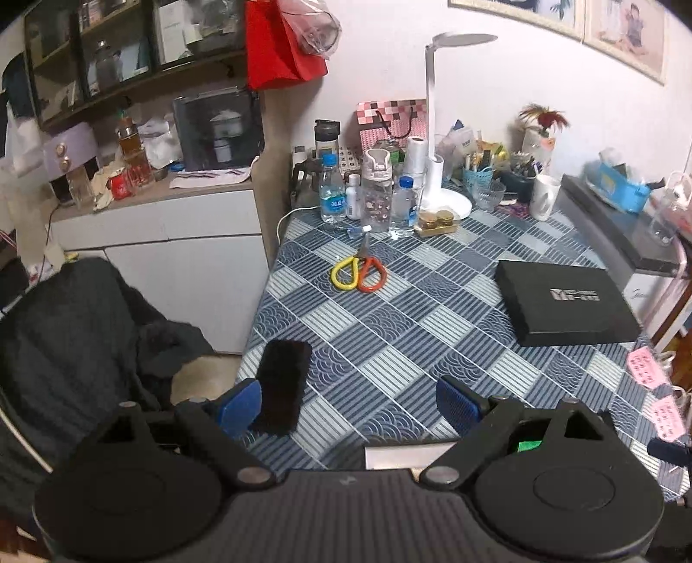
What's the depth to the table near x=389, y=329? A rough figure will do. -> 55 cm
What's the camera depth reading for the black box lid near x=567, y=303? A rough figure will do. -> 53 cm
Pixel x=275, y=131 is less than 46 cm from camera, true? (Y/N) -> N
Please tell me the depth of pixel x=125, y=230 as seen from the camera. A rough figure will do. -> 85 cm
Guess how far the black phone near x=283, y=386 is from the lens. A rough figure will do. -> 46 cm
